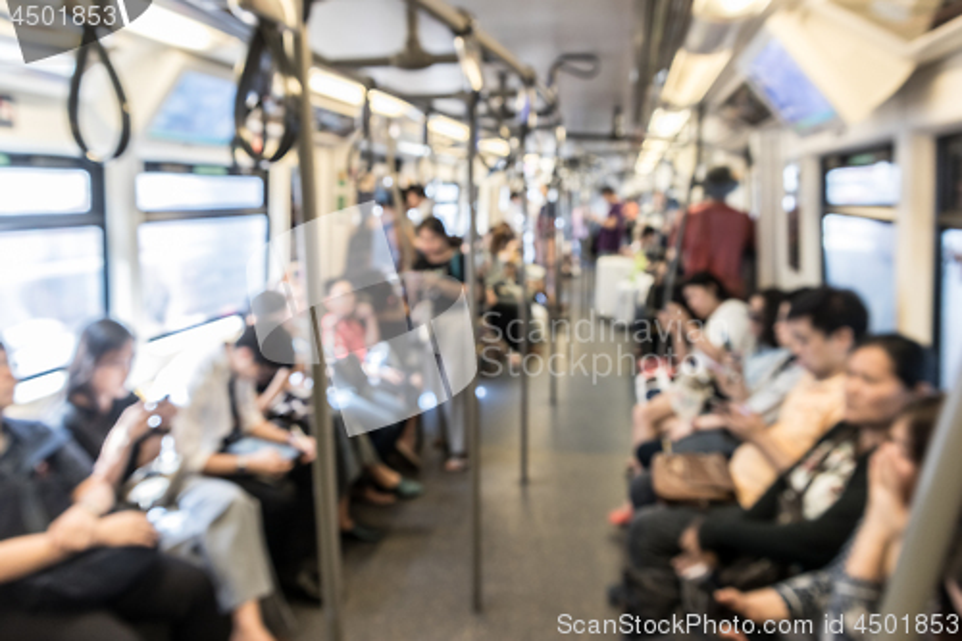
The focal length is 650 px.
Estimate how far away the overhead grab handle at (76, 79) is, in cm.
107.7
